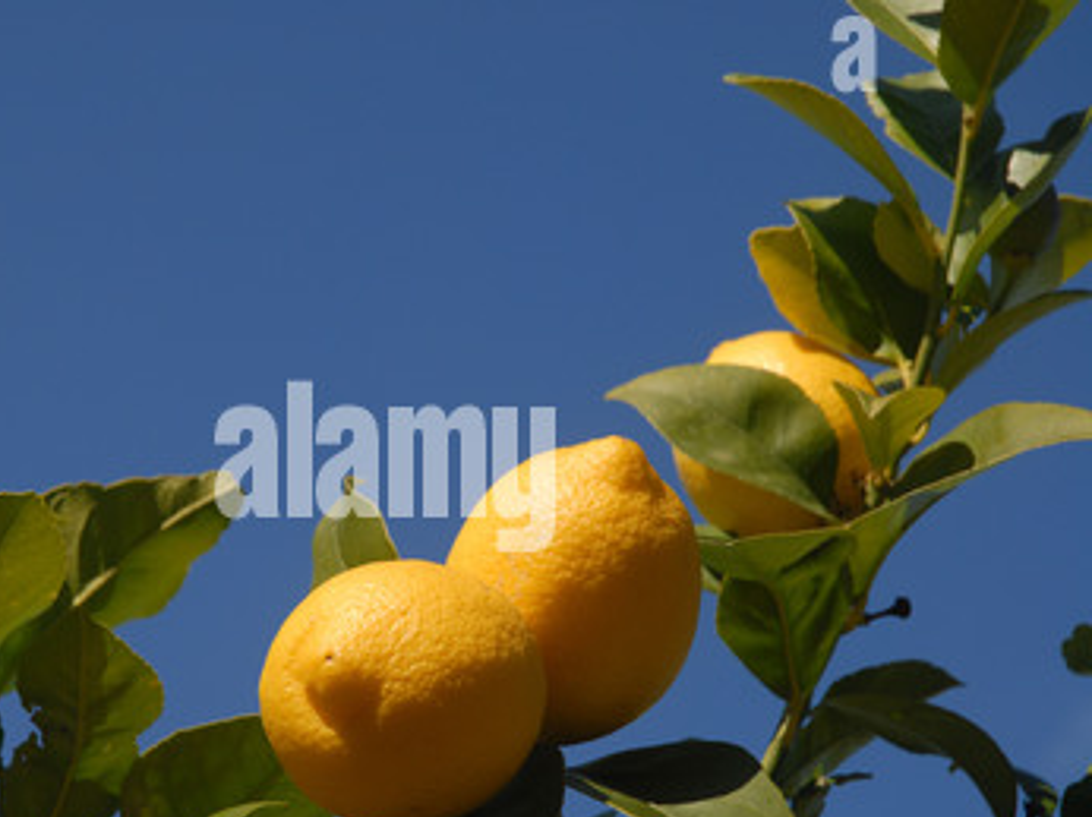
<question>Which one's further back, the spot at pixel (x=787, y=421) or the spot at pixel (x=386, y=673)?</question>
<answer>The spot at pixel (x=787, y=421)</answer>
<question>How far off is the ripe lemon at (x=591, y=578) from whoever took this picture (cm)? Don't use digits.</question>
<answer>Sixty-two centimetres</answer>
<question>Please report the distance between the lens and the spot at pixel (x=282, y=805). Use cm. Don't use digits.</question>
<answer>Sixty-five centimetres</answer>
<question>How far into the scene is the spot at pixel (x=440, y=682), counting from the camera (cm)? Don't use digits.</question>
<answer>Fifty-eight centimetres</answer>
